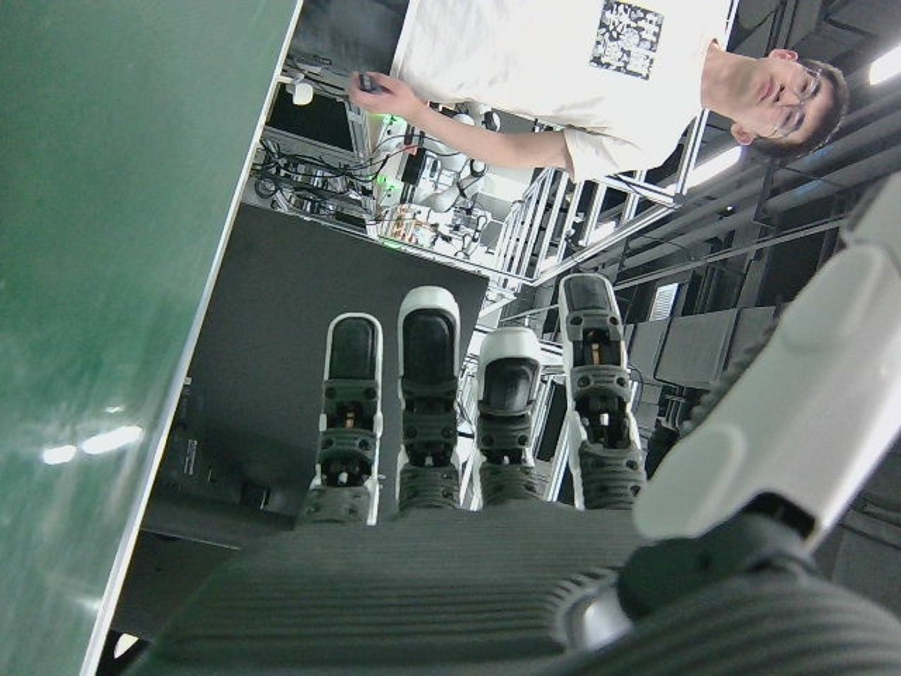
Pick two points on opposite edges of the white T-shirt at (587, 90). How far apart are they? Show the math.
True span: about 60.6 cm
Edge pixels: (416, 90), (698, 90)
Apparent span = 698 - 416 = 282 px
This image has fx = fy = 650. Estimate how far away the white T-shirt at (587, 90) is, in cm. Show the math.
Depth = focal length * true span / apparent span = 650 * 60.6 / 282 = 139.7 cm
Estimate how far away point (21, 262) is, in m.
0.12
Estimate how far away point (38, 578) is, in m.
0.17
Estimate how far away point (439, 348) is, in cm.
20.4
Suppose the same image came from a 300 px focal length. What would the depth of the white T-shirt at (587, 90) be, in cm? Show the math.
Depth = focal length * true span / apparent span = 300 * 60.6 / 282 = 64.5 cm
